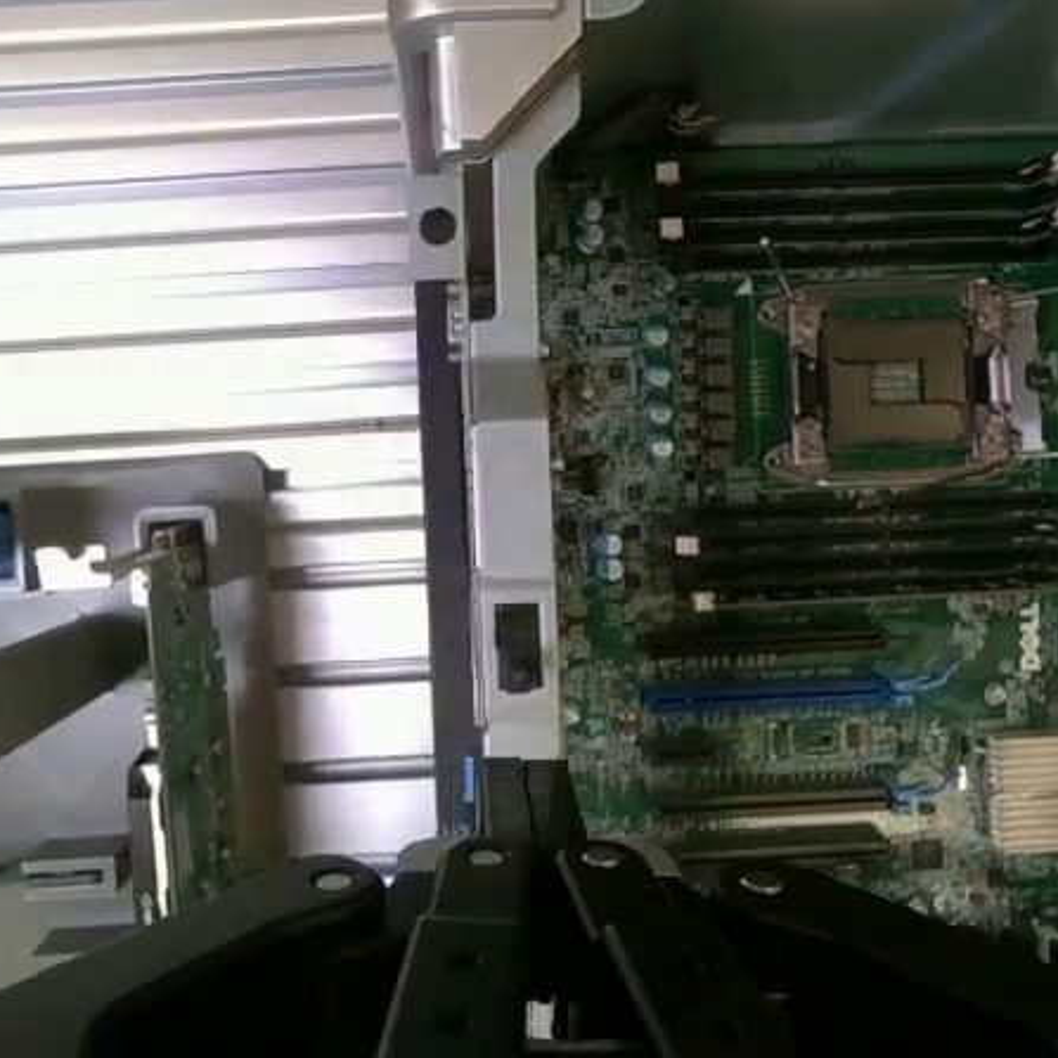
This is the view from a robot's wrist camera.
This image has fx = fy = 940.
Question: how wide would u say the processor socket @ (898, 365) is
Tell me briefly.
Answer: About 7.9 centimeters, judging by the image.

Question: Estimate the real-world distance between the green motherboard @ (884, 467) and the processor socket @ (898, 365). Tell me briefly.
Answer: Roughly 3.9 centimeters in a straight line.

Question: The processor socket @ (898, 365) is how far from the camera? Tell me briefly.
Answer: Close to 35.0 centimeters.

